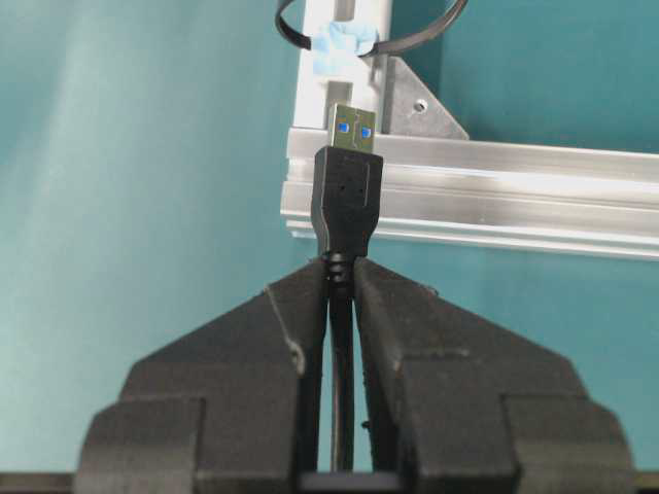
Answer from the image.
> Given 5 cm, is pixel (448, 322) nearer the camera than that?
no
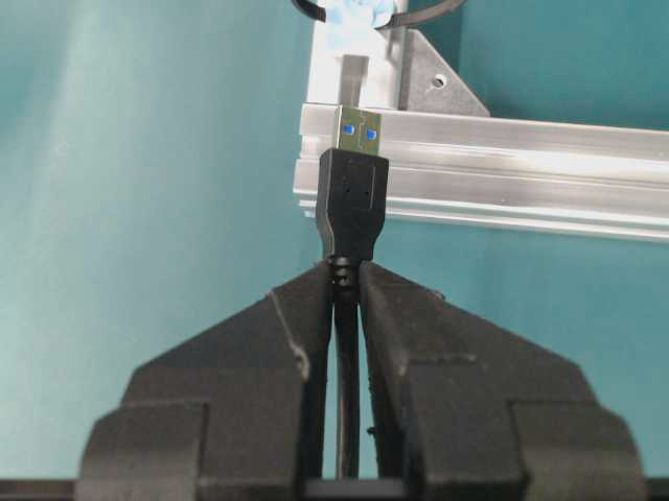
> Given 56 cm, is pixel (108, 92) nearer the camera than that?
yes
